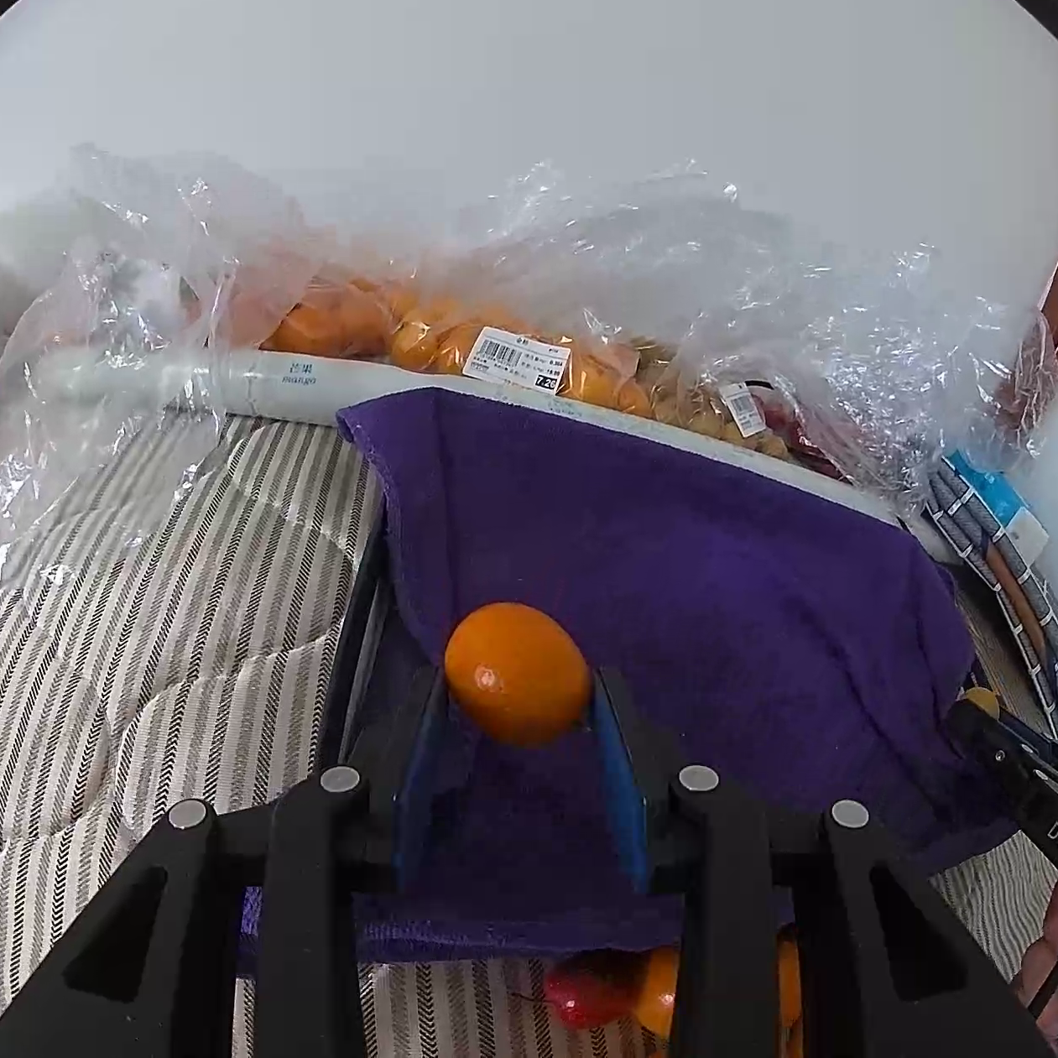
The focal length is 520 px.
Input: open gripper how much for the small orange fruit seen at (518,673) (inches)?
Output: About 1.1 in
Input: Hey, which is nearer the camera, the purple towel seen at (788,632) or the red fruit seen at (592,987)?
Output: The red fruit
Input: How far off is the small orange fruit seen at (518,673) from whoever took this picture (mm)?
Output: About 105 mm
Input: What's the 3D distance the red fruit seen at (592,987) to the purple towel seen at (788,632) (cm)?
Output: About 18.2 cm
